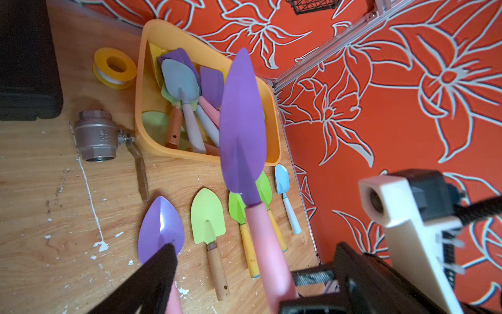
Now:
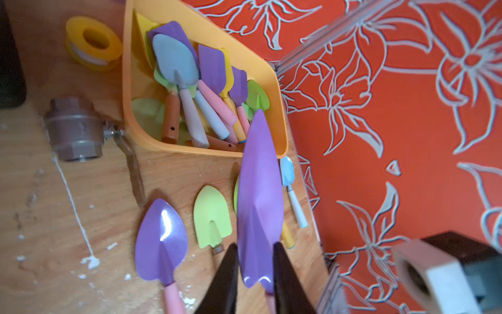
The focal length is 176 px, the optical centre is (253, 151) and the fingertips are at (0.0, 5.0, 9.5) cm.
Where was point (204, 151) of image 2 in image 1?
[202, 156]
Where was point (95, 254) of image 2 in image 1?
[105, 239]
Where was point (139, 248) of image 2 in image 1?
[141, 238]
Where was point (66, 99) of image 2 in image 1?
[90, 111]
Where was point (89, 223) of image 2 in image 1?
[101, 213]
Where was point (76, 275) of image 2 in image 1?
[89, 255]
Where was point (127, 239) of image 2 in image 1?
[132, 230]
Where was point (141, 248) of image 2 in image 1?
[143, 238]
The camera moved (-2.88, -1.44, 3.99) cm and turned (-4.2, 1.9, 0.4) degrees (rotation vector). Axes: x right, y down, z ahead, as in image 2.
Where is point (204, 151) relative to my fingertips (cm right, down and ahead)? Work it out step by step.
Match in image 1: (202, 156)
Lens distortion: small
Without the rotation = (202, 156) rotated by (4.2, -1.9, -0.4) degrees = (196, 143)
Disparity in x = 196 - 204 = -8 px, too small to triangulate
Depth: about 27.7 cm
Right of the camera = (x - centre x) * depth / focal length = (204 - 253) * 27.7 / 176 = -7.7 cm
Down from the camera = (y - centre y) * depth / focal length = (151 - 151) * 27.7 / 176 = 0.0 cm
From the fingertips = (right, down, depth) - fingertips = (-7.7, 0.0, 27.7) - (0.0, 5.0, 9.5) = (-7.7, -5.0, 18.2) cm
Between the fingers? no
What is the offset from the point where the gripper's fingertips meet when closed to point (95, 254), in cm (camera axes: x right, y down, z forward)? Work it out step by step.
Match in image 1: (105, 239)
Lens distortion: small
Without the rotation = (105, 239) rotated by (4.2, -1.9, -0.4) degrees = (101, 227)
Disparity in y = 227 - 254 = -27 px
Pixels from centre = 227 - 151 = 76 px
Depth = (focal length * move down - pixels from centre * move ahead) / disparity = (176 * (-1.44) - 76 * 3.99) / (-27) = (-253.44 - 303.24) / (-27) = -556.68 / (-27) = 20.6 cm
Right of the camera: about -18.6 cm
Down from the camera: about 11.2 cm
From the fingertips = (right, down, depth) - fingertips = (-18.6, 11.2, 20.6) - (0.0, 5.0, 9.5) = (-18.6, 6.2, 11.1) cm
Between the fingers? no
